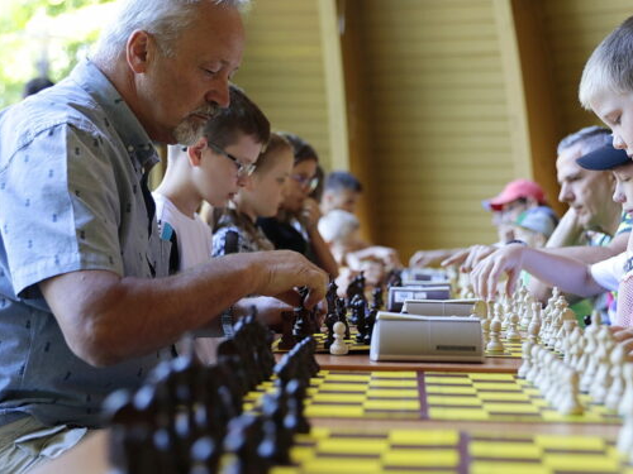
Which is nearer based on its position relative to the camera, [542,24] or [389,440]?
[389,440]

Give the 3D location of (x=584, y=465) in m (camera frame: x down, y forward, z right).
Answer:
(0.34, 1.28, 0.40)

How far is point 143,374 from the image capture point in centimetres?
232

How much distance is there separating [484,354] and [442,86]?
8198 millimetres

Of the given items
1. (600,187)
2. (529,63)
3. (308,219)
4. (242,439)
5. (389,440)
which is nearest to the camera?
(242,439)

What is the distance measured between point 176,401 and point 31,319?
1084 mm

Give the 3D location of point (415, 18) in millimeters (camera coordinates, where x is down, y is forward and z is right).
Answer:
(-2520, 10091, 1143)

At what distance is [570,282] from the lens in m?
3.29

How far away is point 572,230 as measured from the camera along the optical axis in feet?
15.9

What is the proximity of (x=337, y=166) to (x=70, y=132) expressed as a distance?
7879 mm

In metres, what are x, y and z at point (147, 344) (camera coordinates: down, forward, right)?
(0.24, 1.98, -0.37)

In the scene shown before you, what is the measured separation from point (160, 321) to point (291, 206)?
3842 millimetres

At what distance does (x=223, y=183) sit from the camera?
358 centimetres

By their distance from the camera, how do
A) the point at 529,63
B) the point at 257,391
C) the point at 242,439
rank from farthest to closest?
the point at 529,63
the point at 257,391
the point at 242,439

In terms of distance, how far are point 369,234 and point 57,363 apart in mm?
8782

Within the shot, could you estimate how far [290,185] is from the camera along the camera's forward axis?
576 centimetres

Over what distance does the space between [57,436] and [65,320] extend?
38cm

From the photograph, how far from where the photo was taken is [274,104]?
1028cm

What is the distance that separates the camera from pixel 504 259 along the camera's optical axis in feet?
9.79

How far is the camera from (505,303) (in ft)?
11.0

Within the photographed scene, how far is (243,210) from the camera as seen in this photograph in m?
4.48

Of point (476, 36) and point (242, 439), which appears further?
point (476, 36)
